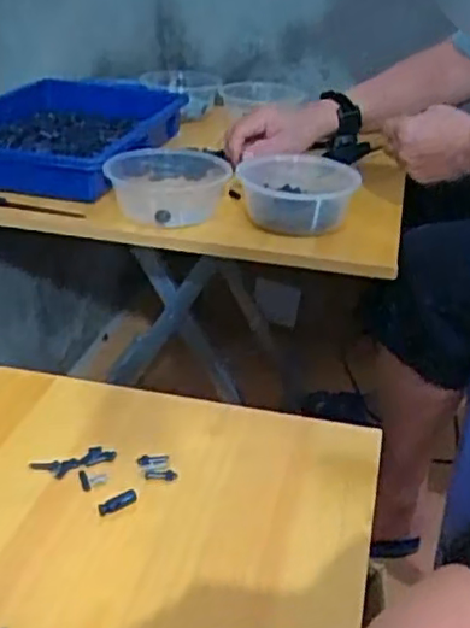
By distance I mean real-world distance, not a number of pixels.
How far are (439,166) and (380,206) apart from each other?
137 mm

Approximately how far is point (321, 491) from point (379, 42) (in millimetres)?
1159

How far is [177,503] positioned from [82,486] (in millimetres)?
60

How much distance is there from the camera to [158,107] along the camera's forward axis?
103.7 centimetres

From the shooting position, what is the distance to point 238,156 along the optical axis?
917 mm

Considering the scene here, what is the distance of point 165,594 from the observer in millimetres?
410

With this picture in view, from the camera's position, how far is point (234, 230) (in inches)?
31.66

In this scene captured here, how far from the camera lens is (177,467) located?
0.493 meters

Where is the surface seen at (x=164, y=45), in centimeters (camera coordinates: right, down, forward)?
(-13.1, -50.1, 139.1)

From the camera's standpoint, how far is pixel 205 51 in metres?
1.459

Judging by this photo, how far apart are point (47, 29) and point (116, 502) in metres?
0.866

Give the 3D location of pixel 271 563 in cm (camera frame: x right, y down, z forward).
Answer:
(2.1, 14.2, 43.3)

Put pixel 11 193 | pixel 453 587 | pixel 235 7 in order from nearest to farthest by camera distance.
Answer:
pixel 453 587 < pixel 11 193 < pixel 235 7

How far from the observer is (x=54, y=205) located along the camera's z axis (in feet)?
2.756

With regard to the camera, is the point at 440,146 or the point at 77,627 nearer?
the point at 77,627

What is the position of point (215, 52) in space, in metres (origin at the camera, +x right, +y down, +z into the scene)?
(-0.039, -0.516, 1.466)

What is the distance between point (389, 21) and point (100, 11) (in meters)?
0.550

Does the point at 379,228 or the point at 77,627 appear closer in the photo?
the point at 77,627

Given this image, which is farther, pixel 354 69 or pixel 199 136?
pixel 354 69

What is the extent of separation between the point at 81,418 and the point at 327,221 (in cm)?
41.9

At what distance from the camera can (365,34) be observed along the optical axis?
1394 millimetres

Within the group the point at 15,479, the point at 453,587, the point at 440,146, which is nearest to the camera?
the point at 453,587

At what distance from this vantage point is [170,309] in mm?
1016
